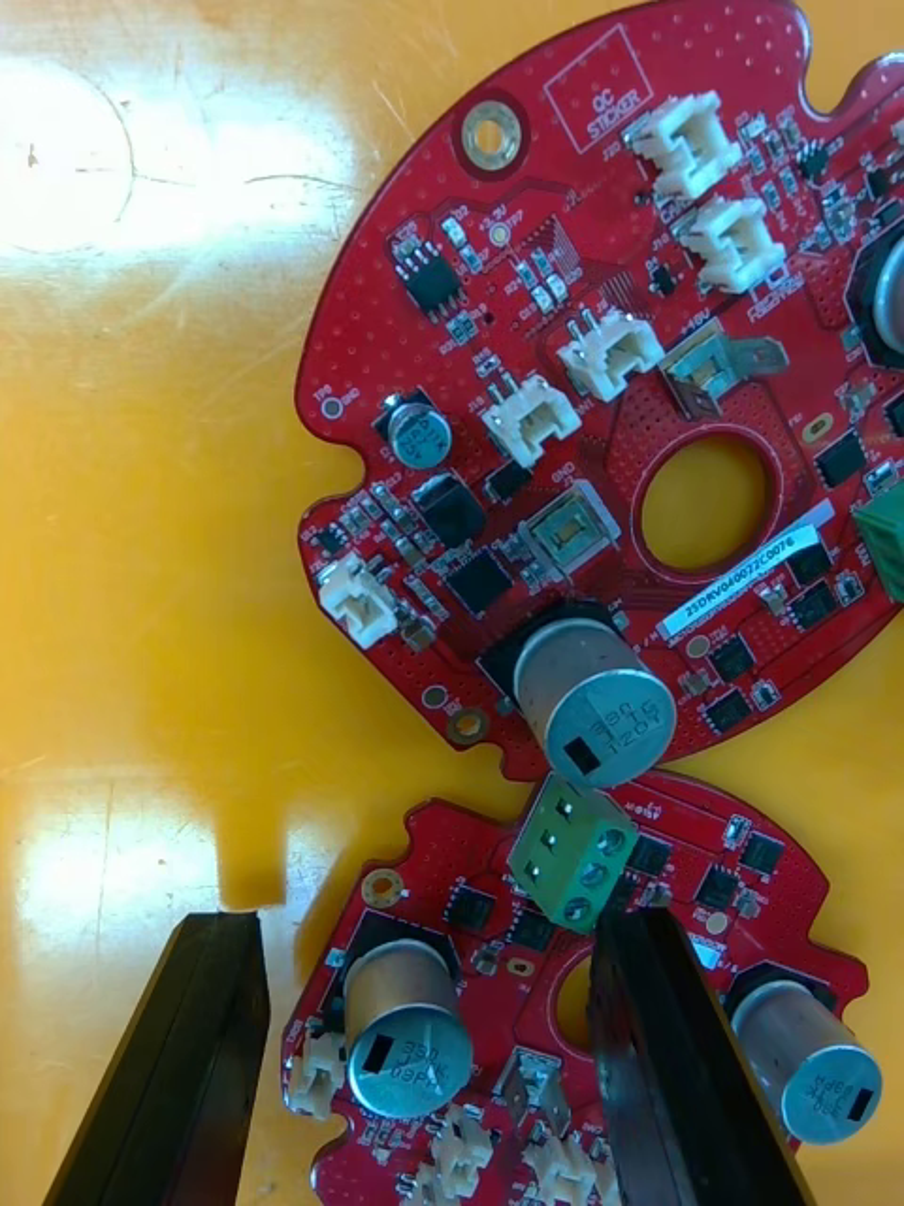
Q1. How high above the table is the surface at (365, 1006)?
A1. 1.5 cm

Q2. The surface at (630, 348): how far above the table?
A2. 1.6 cm

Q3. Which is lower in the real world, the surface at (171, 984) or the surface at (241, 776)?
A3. the surface at (241, 776)

